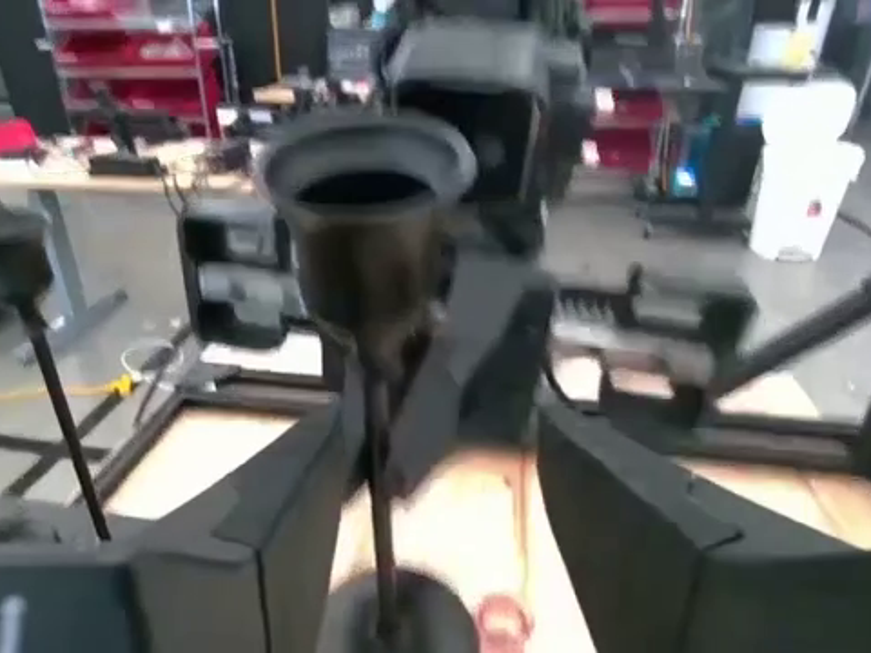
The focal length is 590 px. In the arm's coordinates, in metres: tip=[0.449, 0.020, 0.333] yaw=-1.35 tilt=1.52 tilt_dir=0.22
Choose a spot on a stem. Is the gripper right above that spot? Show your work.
Stem: pixel (378, 476)
Spot straight below the gripper: (445, 434)
Error right in the image ≈ -0.014 m
Error up in the image ≈ 0.016 m (measured in the arm's xy plane; from this camera angle, the point appears below the landing spot)
Image right, in the arm's axes = (cos(yaw), sin(yaw)) = (cos(-1.35), sin(-1.35)) = (0.219, -0.976)
Image up, in the arm's axes = (-sin(yaw), cos(yaw)) = (0.976, 0.219)
Move = error right * image right + error up * image up = -0.014 * (0.219, -0.976) + 0.016 * (0.976, 0.219) = (0.013, 0.017) m
New position = tip + move = (0.449, 0.020) + (0.013, 0.017) = (0.462, 0.037) m
Distance to move = sqrt(0.013^2 + 0.017^2) = 0.021 m
Lined up (within 0.02 m)? 0.021 >= 0.02, so no
